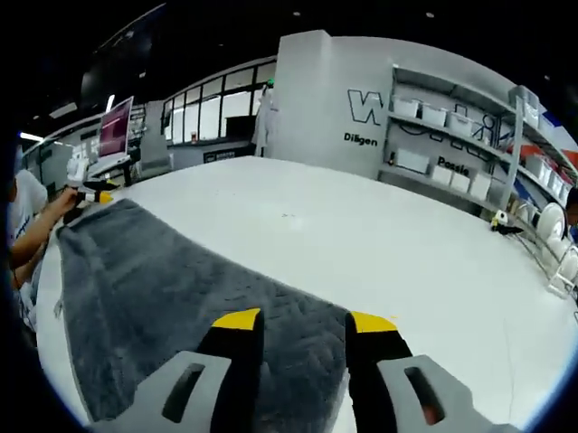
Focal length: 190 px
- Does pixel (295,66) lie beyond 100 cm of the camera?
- Yep
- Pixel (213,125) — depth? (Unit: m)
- Approx. 4.182 m
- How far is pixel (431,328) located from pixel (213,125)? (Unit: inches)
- Approx. 202.9 in
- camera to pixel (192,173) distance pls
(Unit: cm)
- Approx. 76.1 cm
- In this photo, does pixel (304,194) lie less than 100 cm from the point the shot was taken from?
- Yep
